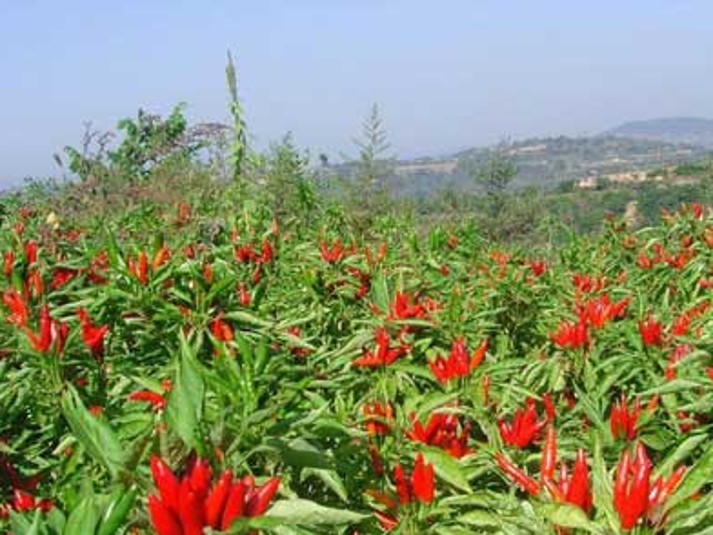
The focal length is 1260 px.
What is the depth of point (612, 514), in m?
1.12
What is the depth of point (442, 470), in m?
1.38
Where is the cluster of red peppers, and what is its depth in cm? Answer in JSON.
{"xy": [202, 501], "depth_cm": 99.4}
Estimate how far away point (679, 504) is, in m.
1.14
